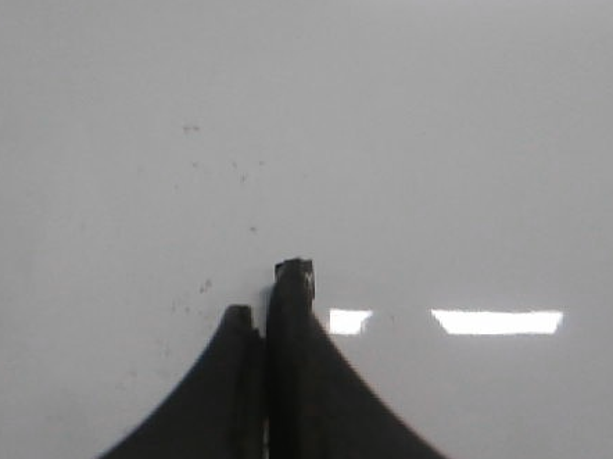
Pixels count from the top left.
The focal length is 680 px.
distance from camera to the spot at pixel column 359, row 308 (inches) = 14.6
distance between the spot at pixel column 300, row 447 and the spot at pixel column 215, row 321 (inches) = 11.3
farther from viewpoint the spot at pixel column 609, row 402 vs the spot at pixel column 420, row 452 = spot at pixel column 609, row 402
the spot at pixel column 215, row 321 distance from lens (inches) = 14.4
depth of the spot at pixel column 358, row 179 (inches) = 15.1
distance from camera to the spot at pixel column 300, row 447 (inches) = 3.3
